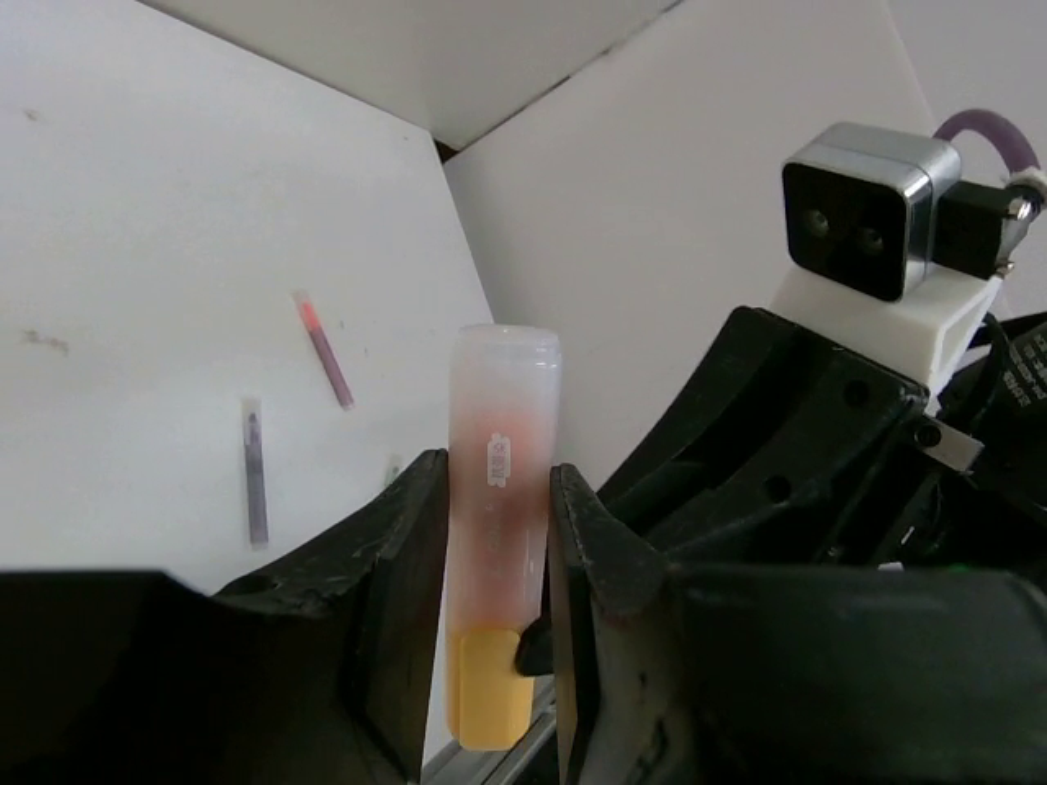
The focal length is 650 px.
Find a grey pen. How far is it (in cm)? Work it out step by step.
Location: (252, 475)
Edge pixels: (249, 397), (259, 546)
Size in the image = sqrt((259 - 249)^2 + (546 - 397)^2) = 149 px
Physical size ≈ 11.7 cm
Depth = focal length * physical size / size in the image = 650 * 11.7 / 149 = 51.0 cm
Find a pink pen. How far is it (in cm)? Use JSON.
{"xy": [324, 349], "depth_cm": 59.2}
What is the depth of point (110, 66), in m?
0.501
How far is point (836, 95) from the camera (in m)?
0.694
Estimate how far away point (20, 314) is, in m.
0.390
